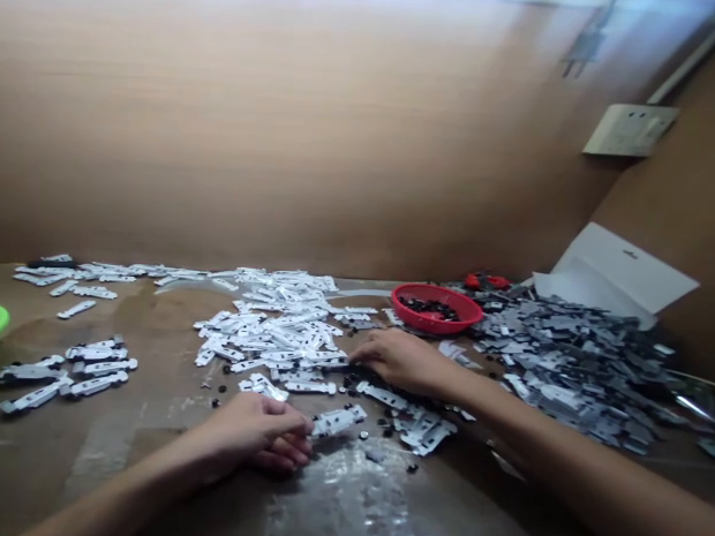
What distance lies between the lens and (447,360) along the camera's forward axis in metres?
0.41

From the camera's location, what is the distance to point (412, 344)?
0.42 m

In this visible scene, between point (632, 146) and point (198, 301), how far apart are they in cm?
75.3

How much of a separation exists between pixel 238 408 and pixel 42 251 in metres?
0.60

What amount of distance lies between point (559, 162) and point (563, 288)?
11.96 inches

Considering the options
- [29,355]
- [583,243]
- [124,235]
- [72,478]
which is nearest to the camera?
[72,478]

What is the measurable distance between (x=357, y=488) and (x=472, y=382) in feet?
0.56

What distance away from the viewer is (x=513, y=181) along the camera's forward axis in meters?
0.69

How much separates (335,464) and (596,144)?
0.70 m

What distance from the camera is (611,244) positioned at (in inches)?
28.78

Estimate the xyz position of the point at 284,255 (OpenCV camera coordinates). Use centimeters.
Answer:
(-14.7, -3.2, 70.0)

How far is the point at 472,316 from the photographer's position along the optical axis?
2.061 ft

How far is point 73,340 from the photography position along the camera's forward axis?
0.43m

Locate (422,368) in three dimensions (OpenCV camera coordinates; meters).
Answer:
(0.064, 0.140, 0.398)

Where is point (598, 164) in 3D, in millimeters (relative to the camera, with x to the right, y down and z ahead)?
(388, -228, 700)

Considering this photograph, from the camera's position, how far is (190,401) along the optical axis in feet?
1.24

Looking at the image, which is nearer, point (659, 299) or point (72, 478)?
point (72, 478)

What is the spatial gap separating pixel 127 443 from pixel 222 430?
0.445 feet

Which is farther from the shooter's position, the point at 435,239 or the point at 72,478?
the point at 435,239

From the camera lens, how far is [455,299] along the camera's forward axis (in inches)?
27.50

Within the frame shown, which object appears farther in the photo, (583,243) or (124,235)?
(583,243)

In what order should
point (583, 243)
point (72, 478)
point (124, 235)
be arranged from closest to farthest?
1. point (72, 478)
2. point (124, 235)
3. point (583, 243)

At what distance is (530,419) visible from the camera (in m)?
0.35
